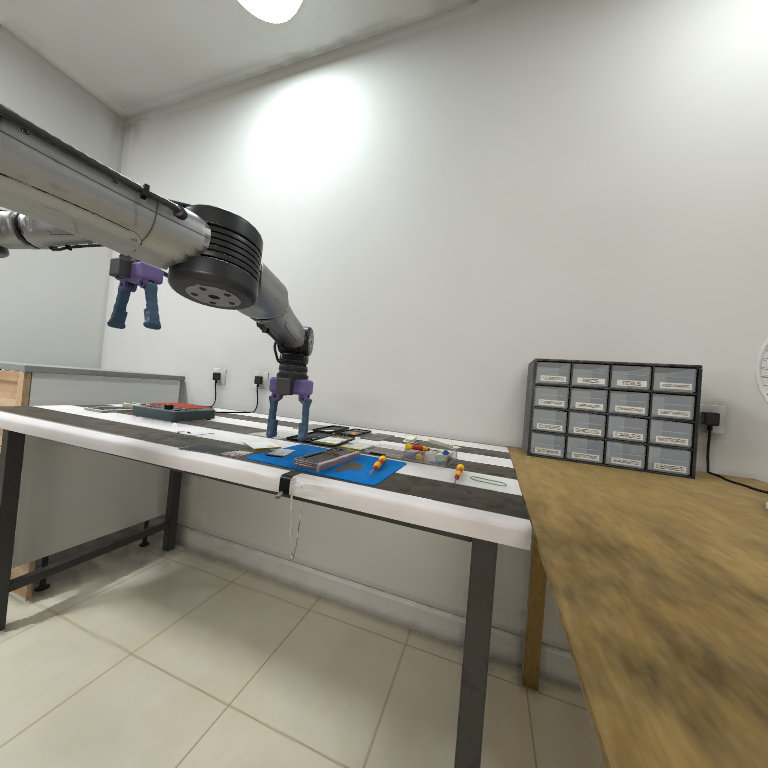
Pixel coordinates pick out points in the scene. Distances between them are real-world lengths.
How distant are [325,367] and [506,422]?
79.0cm

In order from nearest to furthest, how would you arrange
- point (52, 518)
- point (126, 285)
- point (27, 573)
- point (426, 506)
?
point (426, 506) → point (126, 285) → point (27, 573) → point (52, 518)

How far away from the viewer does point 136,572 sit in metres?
1.35

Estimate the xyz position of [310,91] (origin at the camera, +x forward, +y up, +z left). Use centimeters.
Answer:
(145.4, 141.8, 35.6)

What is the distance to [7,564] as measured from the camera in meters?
1.01

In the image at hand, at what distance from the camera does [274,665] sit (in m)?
0.97

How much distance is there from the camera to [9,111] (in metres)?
0.21

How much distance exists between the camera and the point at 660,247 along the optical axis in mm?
967

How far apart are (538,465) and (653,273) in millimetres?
760

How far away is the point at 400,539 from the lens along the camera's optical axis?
120.9 centimetres

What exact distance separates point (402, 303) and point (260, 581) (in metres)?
1.39

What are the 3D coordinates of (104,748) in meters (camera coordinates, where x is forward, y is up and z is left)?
(0.721, -0.877, 0.672)

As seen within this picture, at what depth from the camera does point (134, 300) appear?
182.0 centimetres

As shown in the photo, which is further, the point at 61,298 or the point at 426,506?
the point at 61,298

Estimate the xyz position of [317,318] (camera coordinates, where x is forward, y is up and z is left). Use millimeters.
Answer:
(1384, 302, 307)

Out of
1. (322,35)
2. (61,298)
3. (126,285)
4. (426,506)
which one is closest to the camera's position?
(426,506)

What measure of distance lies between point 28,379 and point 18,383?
0.124ft

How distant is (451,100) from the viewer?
3.999 ft

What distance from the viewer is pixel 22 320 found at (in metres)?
1.57

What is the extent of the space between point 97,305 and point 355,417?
185.9cm

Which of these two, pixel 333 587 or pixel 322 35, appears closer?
pixel 333 587

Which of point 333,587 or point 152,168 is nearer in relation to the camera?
point 333,587

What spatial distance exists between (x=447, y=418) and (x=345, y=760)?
3.163 feet
